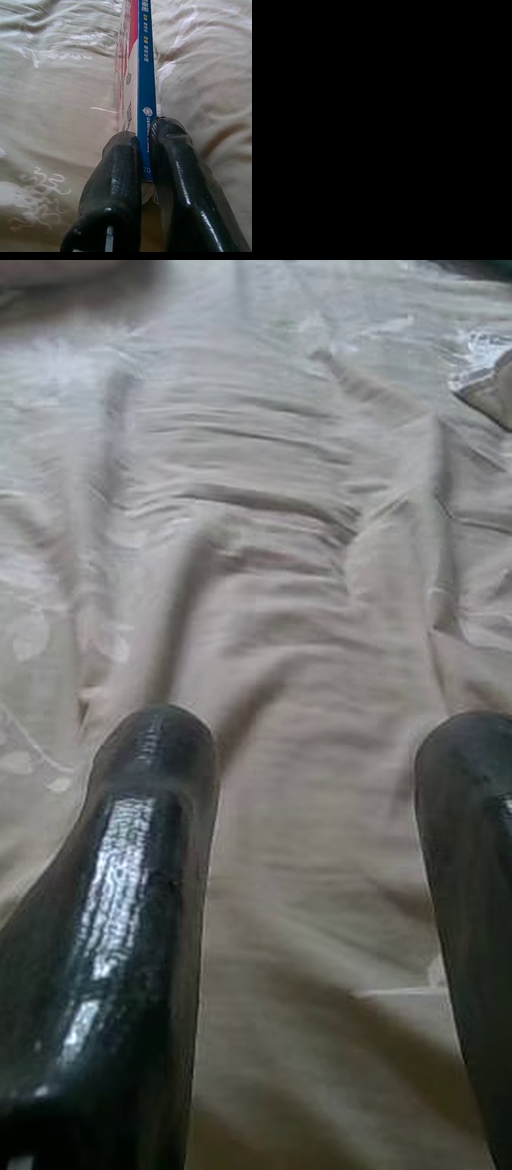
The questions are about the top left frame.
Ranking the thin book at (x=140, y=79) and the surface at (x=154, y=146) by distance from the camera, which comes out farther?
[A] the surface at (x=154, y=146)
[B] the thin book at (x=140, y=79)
B
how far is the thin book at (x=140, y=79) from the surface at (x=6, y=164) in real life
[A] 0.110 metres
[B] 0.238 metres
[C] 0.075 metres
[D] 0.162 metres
D
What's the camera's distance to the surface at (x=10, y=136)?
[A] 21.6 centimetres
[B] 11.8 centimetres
A
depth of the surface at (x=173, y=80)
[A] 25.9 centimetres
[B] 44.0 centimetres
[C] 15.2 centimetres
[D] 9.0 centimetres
A
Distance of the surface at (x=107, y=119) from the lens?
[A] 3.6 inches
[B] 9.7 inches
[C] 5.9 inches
B
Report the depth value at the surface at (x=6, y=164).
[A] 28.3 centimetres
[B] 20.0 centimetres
B
